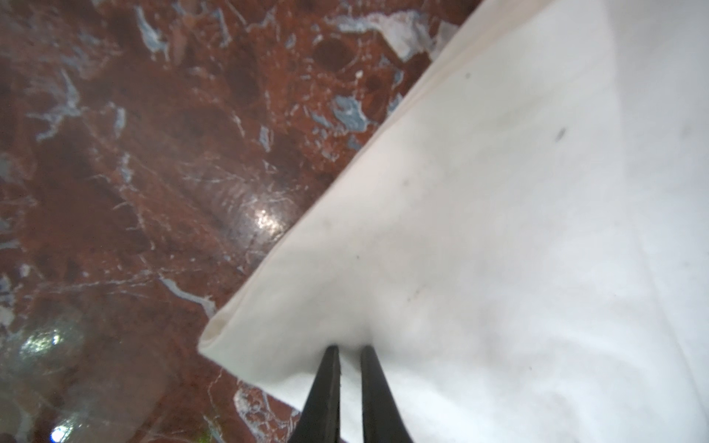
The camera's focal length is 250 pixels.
The gap from the gripper tips to the cloth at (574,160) is around ten centimetres.
